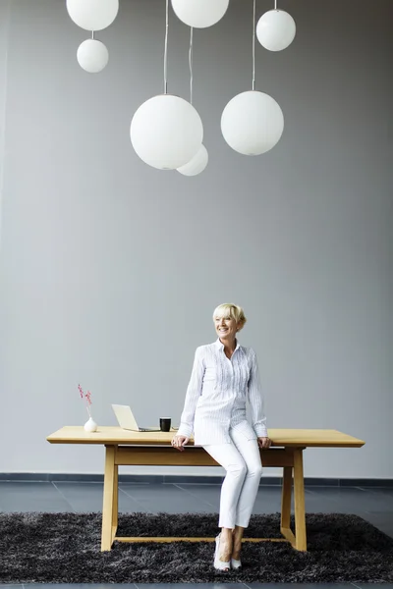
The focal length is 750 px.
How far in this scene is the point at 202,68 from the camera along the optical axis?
7000mm

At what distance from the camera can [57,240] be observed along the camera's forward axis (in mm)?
6738

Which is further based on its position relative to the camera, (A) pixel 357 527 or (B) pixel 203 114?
(B) pixel 203 114

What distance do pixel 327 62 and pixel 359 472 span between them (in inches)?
151

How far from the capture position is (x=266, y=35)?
11.1 ft

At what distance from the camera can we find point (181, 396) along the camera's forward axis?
673cm

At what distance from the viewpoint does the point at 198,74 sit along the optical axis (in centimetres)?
699

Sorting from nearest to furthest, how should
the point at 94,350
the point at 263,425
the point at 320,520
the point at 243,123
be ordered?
the point at 243,123 < the point at 263,425 < the point at 320,520 < the point at 94,350

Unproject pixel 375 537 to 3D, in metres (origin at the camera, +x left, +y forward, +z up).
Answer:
(-1.09, 4.54, -1.48)

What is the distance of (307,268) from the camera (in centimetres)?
688

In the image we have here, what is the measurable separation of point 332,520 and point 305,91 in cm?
399

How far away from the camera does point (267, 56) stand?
7.05 m

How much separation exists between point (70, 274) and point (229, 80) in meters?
2.34

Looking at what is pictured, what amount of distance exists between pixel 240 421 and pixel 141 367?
2.64 metres

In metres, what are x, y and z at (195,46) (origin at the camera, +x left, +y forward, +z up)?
(0.01, 7.02, 2.33)

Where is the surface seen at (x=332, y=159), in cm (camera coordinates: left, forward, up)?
(-127, 700, 126)

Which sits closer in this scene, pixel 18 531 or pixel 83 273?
pixel 18 531

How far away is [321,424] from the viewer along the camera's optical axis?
22.2ft

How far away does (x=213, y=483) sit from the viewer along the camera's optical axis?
6664 mm

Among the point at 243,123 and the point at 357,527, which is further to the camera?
the point at 357,527

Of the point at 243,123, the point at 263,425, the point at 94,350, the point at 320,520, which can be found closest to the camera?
the point at 243,123

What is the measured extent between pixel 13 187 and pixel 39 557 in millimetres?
3808

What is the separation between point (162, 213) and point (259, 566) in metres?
3.75
